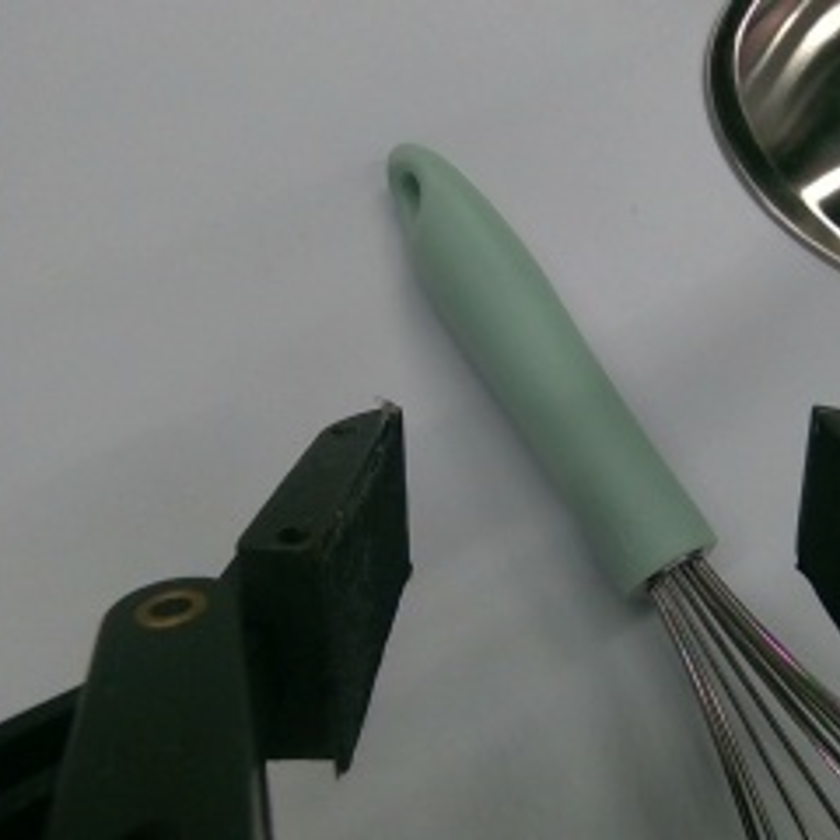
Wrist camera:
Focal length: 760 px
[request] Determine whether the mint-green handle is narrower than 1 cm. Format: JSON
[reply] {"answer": false}
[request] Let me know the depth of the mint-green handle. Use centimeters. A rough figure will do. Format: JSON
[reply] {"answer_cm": 17}
